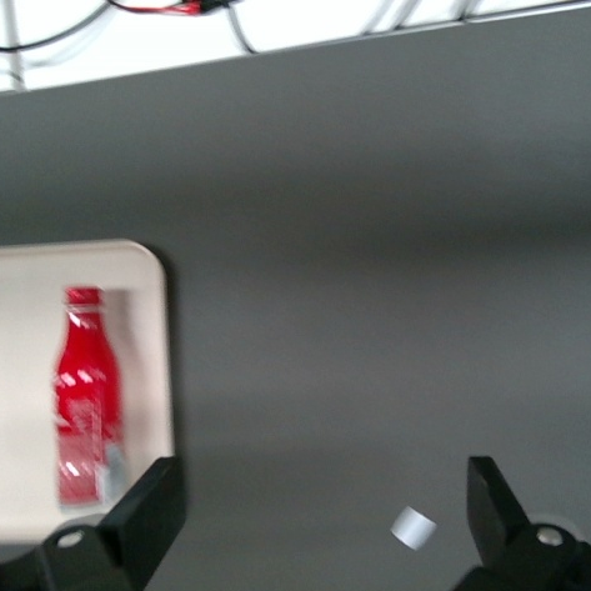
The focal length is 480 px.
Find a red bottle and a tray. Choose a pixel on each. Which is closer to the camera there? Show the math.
Red bottle: at (88, 375), depth ~ 40.5 cm
Tray: at (4, 317), depth ~ 44.8 cm
Comparison: 40.5 < 44.8
Closer to the camera: red bottle
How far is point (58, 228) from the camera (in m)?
0.45
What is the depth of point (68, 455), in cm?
39.8
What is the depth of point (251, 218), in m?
0.43
